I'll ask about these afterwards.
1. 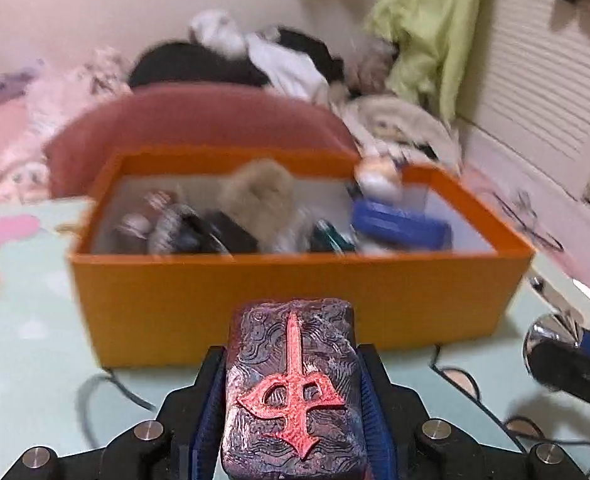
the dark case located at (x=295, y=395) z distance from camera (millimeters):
95
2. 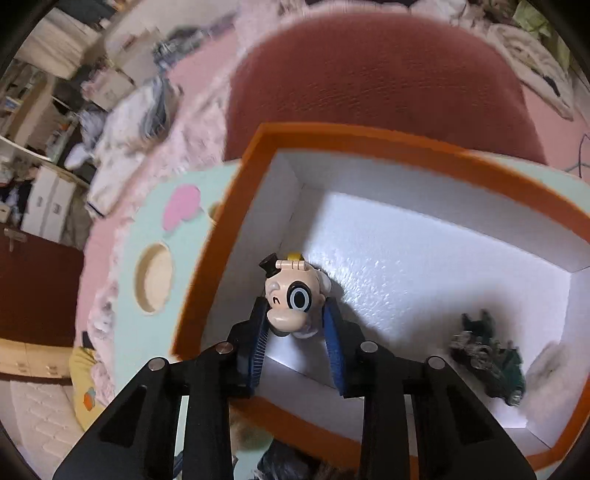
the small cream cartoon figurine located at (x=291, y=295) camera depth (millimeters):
104
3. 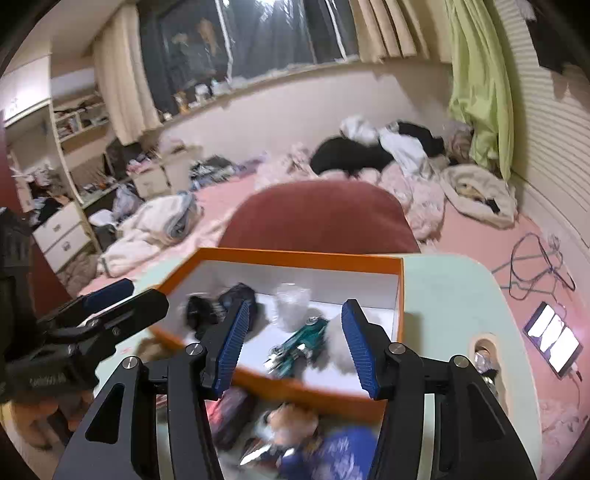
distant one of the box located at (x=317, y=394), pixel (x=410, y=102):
pixel (x=410, y=102)
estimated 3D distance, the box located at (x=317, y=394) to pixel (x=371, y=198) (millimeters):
305
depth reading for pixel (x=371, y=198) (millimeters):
345
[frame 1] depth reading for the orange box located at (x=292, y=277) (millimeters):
158
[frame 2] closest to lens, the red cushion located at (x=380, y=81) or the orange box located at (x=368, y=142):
orange box
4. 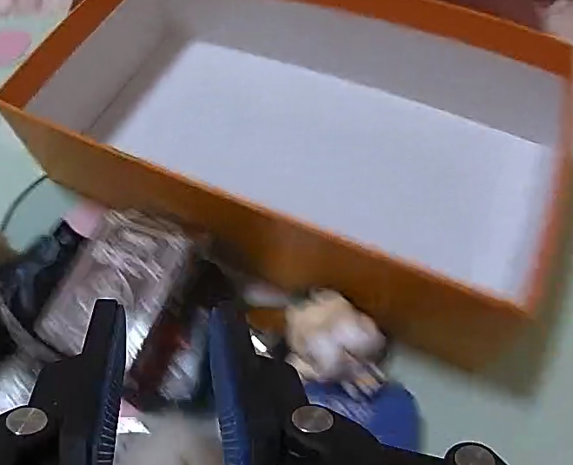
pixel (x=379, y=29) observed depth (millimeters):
248
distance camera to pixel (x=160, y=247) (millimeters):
191
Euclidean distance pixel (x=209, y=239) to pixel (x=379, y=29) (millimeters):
135
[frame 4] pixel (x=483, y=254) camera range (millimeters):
231
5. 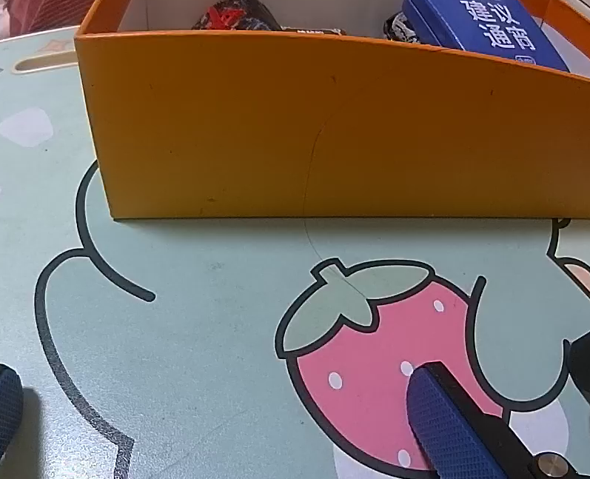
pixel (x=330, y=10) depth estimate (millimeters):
210
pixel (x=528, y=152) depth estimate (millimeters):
141
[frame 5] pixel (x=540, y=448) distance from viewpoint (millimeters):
110
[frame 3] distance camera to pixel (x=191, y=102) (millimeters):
1405
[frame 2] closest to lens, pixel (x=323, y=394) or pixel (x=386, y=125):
pixel (x=323, y=394)
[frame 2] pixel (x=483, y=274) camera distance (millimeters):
100
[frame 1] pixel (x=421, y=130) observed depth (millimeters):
940
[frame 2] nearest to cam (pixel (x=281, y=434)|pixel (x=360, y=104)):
pixel (x=281, y=434)
